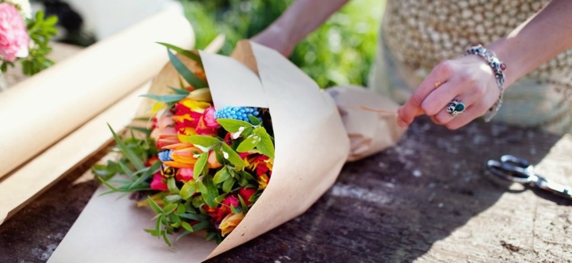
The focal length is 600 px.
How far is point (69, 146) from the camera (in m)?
0.773
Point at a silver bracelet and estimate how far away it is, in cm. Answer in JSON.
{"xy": [497, 72], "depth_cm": 67.9}
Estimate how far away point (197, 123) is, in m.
0.667
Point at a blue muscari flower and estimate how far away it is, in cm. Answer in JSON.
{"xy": [237, 113], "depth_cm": 64.4}
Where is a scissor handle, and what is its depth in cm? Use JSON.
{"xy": [510, 171], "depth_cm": 78.5}
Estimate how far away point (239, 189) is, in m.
0.657
